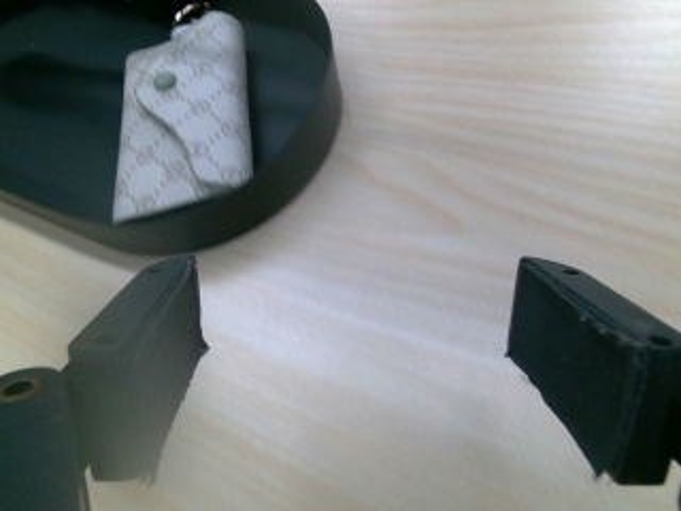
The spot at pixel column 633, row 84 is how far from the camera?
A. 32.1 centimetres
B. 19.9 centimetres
B
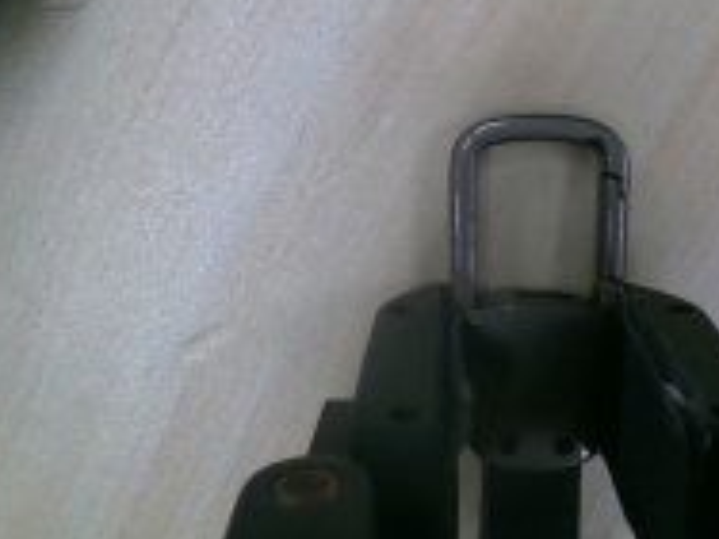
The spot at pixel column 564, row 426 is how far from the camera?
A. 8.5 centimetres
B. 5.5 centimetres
A
